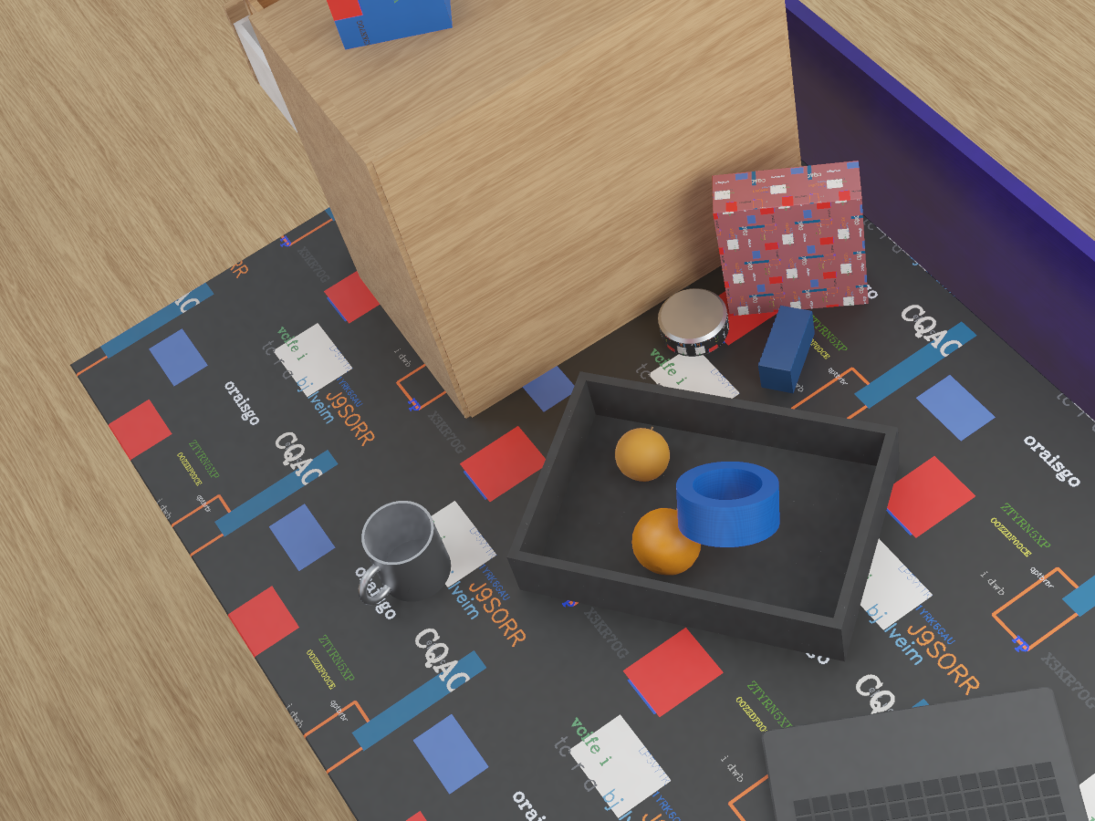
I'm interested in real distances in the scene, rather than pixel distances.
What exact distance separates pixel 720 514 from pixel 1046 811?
44.3 centimetres

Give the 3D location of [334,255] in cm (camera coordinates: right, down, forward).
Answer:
(-28.6, -20.8, 240.4)

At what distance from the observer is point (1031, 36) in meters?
3.221

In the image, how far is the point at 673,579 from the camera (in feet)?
6.643

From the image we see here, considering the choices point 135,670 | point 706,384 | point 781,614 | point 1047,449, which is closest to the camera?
point 781,614

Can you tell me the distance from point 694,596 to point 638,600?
78 mm

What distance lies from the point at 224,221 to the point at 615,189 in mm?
1442

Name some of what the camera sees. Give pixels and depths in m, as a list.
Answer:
- mug (400, 544): 2.116 m
- block (787, 348): 2.122 m

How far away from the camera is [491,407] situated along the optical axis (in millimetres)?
2213

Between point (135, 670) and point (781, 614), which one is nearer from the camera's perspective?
point (781, 614)

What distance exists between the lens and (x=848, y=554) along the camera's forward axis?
6.570 feet

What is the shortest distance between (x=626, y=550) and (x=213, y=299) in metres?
0.708

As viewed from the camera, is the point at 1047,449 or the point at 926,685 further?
the point at 1047,449

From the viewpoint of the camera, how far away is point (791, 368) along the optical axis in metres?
2.107

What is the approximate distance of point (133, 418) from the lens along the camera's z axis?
7.573 ft

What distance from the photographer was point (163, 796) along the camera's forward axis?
105.40 inches

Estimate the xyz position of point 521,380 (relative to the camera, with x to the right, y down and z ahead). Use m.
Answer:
(-0.032, -0.037, 2.213)

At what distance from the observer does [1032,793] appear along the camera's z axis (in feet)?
5.904
